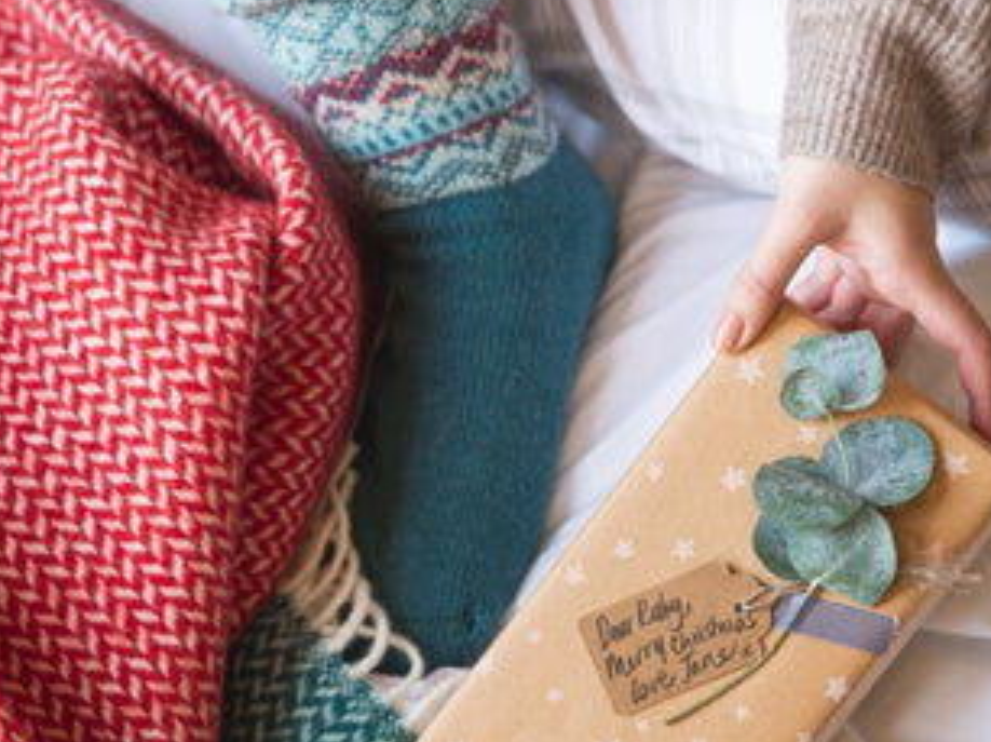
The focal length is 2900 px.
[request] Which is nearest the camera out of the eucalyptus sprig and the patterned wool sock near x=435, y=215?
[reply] eucalyptus sprig
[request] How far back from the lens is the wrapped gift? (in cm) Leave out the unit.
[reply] 99.2
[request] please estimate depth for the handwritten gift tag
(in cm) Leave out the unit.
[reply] 99.4
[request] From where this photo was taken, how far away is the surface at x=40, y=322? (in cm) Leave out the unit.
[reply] 106.1
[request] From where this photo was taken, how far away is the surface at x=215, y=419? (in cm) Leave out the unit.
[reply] 103.3
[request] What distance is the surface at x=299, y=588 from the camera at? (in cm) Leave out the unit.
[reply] 107.6
